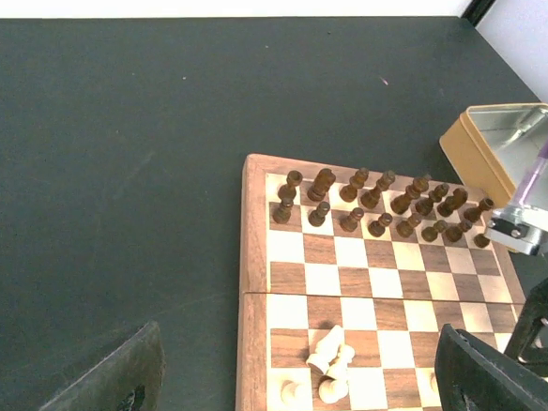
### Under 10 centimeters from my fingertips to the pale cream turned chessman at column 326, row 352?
Nope

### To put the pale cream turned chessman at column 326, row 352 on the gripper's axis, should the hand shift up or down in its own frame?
down

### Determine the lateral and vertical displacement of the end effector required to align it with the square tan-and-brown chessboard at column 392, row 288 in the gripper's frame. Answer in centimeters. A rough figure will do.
8 to the right, 13 down

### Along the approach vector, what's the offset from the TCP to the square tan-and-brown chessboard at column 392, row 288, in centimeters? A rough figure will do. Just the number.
20

